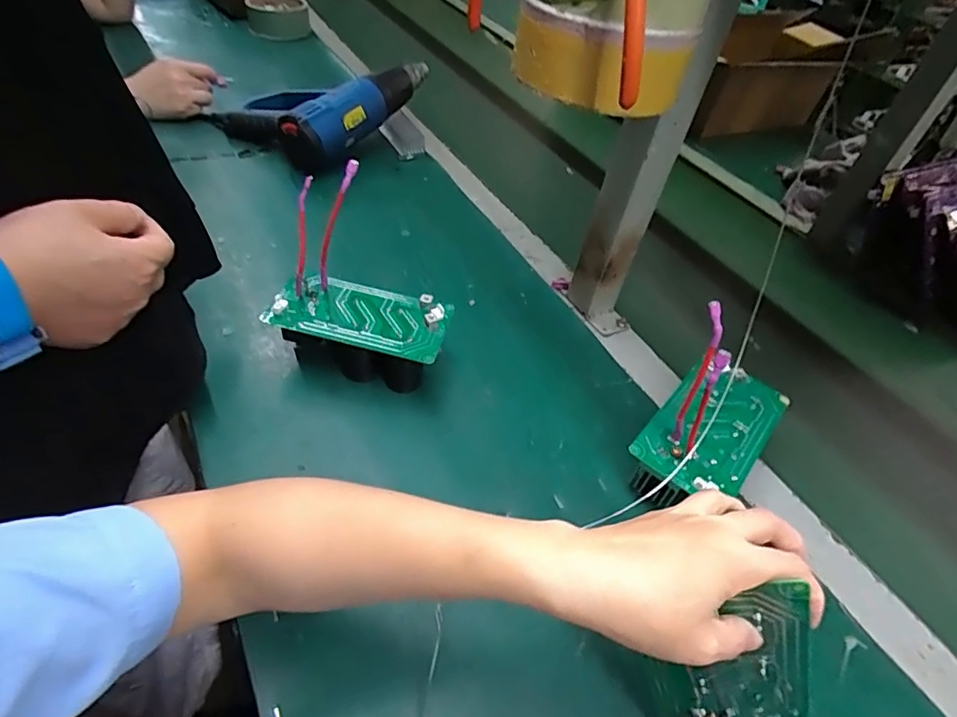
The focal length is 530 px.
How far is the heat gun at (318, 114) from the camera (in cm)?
79.8
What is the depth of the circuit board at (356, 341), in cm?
49.5
